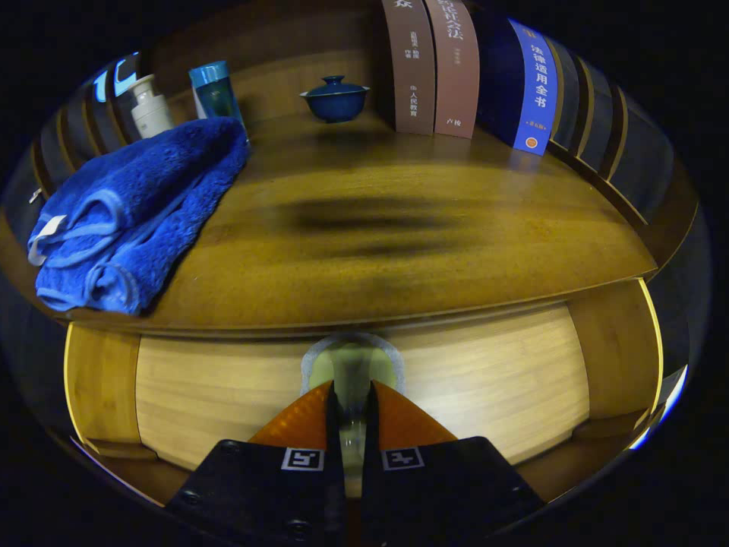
<question>is the countertop at pixel (x=394, y=228) nearer to camera compared to the black-and-white square sign at pixel (x=303, y=459)
Yes or no?</question>
<answer>No</answer>
<question>what's the gap in depth from the surface at (x=440, y=249) to the surface at (x=365, y=121)</question>
<answer>11.0 cm</answer>
<question>Does the surface at (x=508, y=153) appear closer to the camera than the surface at (x=456, y=198) in this picture? Yes or no?</question>
<answer>No</answer>
<question>please estimate depth for the surface at (x=162, y=188)</question>
<answer>8.9 cm</answer>
<question>I want to know how far the surface at (x=213, y=331) is from the camera.</question>
<answer>9.3 cm</answer>
<question>what is distance of the surface at (x=467, y=122) to the camera</question>
<answer>17.5 cm</answer>
<question>Roughly how far is the black-and-white square sign at pixel (x=303, y=459) from the surface at (x=456, y=198) in the actual scene?</question>
<answer>15.8 cm</answer>
